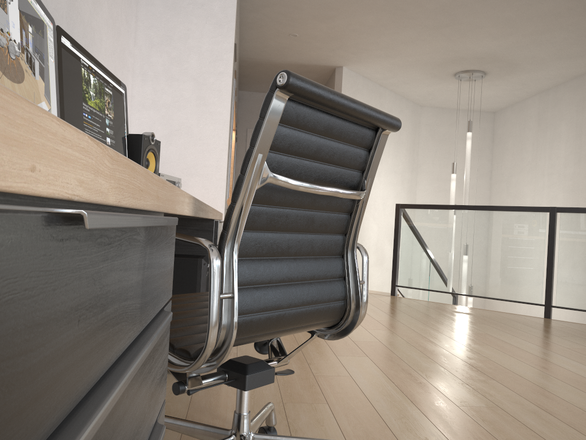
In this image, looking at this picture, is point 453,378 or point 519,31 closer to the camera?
point 453,378

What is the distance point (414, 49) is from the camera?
556 centimetres

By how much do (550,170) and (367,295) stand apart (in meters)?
6.16

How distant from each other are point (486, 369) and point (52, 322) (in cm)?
278

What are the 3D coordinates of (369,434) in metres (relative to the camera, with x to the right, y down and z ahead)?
(0.26, 0.74, 1.74)

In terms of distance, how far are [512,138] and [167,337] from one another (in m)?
7.78

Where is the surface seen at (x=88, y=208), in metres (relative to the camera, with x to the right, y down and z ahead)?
(-0.16, -0.01, 0.39)

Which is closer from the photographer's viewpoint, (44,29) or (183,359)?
(183,359)

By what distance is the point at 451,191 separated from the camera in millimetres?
6261

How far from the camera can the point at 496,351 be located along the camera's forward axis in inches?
123

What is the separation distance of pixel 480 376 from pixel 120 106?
2.14 meters

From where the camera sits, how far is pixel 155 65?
311cm

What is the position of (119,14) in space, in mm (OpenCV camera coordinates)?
(-924, -1095, 2708)

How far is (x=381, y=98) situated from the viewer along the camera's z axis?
705cm

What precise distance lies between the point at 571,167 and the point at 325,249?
596cm

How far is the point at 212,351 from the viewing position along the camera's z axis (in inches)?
38.1

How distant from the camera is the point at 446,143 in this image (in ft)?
26.5

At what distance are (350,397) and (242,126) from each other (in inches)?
240

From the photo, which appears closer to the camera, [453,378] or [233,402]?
[233,402]

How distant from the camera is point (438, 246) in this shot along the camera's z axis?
206 inches

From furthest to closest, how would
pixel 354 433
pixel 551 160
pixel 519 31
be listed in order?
1. pixel 551 160
2. pixel 519 31
3. pixel 354 433

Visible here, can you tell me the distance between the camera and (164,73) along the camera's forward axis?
3119 millimetres

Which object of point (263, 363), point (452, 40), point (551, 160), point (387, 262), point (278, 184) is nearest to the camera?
point (278, 184)
